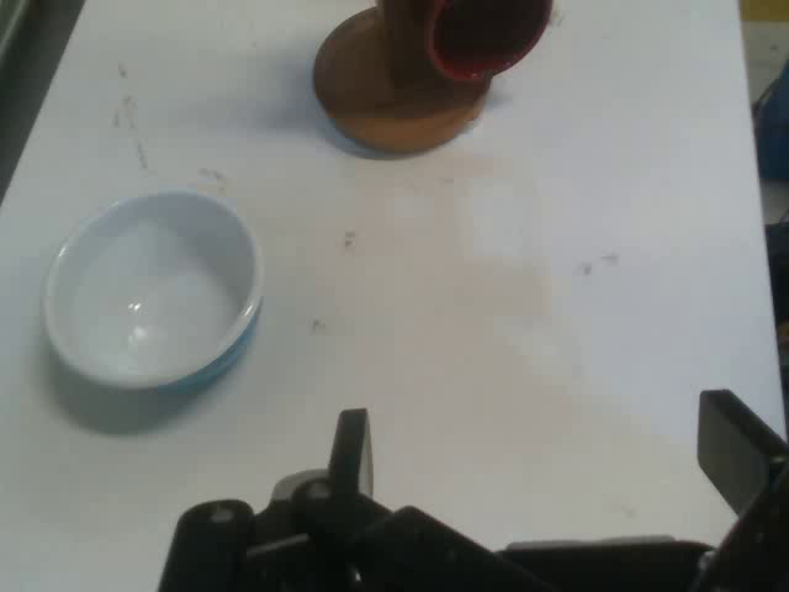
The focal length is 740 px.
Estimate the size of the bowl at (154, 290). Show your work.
Real size: about 14.1 cm
Edge pixels: (45, 287), (263, 293)
Apparent size = sqrt((263 - 45)^2 + (293 - 287)^2) = 218 px
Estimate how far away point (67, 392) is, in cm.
53.4
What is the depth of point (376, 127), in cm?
59.7
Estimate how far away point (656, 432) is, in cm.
49.0
